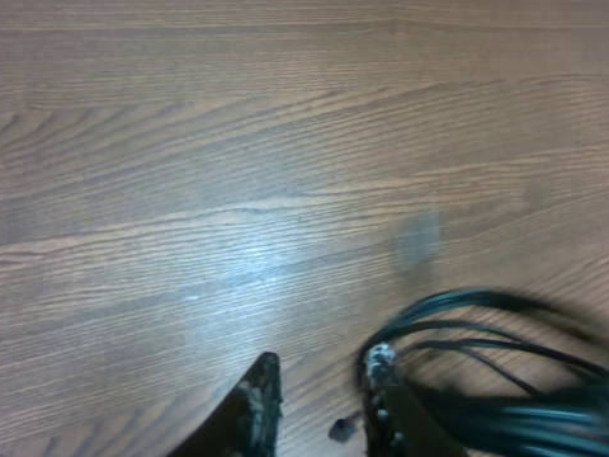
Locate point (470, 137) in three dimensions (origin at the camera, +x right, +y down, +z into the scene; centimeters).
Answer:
(22.1, -12.1, 53.7)

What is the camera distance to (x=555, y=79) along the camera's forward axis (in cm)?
61.7

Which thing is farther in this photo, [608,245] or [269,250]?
[608,245]

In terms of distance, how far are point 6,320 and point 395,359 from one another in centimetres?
35.4

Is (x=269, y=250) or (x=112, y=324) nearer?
(x=112, y=324)

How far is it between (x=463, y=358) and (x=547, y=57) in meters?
0.50

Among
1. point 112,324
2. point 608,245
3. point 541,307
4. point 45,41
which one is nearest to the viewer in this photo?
point 112,324

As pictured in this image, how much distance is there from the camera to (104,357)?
1.184 ft

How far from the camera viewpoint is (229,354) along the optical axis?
388 mm

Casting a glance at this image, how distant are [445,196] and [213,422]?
48.2 centimetres

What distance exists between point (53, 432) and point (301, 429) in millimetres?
205

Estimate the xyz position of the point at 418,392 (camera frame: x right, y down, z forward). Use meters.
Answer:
(0.120, 0.173, 0.426)

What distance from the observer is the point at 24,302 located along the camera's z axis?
0.36 metres

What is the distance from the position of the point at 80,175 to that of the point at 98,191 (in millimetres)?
22

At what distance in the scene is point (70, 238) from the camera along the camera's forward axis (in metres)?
0.38

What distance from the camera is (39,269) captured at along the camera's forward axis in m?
0.37

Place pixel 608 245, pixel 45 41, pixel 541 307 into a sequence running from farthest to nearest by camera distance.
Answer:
pixel 608 245
pixel 541 307
pixel 45 41

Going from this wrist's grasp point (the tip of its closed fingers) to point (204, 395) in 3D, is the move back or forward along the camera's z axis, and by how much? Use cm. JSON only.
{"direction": "forward", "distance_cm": 27.8}

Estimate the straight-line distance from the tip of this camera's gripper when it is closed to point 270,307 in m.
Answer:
0.32

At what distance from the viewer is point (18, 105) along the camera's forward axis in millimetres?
397

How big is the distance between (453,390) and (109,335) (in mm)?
348

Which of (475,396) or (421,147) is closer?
(475,396)

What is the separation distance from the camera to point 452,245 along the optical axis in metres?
0.48

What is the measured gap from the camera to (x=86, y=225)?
0.39 meters

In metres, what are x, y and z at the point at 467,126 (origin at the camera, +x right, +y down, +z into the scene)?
(0.219, -0.137, 0.541)

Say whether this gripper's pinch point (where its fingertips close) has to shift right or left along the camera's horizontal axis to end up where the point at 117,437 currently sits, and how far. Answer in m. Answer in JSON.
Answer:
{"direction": "left", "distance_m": 0.159}

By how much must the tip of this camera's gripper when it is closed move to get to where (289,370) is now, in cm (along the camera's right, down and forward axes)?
(-1.8, 10.2, 30.3)
